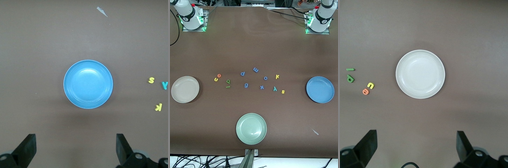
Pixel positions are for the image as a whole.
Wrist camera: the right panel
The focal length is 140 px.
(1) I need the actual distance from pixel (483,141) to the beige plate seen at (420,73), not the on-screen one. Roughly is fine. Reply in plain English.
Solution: That's roughly 43 cm.
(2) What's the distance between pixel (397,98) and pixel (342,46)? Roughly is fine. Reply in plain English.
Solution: Straight line: 31 cm.
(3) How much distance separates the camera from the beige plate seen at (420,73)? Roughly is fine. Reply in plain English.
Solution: About 57 cm from the camera.
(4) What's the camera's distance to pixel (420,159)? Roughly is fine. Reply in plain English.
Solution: Roughly 65 cm from the viewpoint.
